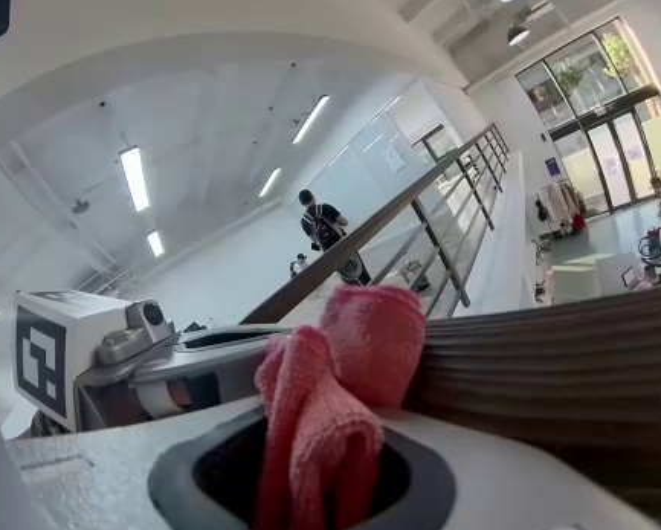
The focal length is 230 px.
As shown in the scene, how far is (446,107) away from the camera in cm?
337.1

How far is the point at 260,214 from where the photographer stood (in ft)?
19.307

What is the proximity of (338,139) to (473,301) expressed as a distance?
4.715 metres

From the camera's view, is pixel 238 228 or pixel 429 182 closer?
pixel 429 182

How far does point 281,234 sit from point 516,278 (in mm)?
5326

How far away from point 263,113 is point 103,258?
4.332 meters

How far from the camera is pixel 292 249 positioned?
5.999 metres

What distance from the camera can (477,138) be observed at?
291.3cm

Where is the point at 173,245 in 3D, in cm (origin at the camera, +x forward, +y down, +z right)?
(465.6, -51.8, -362.2)

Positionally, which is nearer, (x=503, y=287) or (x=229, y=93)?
(x=503, y=287)

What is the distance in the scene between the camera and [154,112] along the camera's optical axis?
222.0 centimetres

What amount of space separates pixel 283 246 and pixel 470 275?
190.47 inches

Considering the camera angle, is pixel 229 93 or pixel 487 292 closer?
pixel 487 292

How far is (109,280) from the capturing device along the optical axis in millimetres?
3742

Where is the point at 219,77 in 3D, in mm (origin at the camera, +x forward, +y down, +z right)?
(2502, -2618, -1448)

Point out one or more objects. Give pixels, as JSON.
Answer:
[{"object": "cloth", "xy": [338, 388]}]

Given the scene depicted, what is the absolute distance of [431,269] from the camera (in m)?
2.534

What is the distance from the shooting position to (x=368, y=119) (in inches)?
168.78
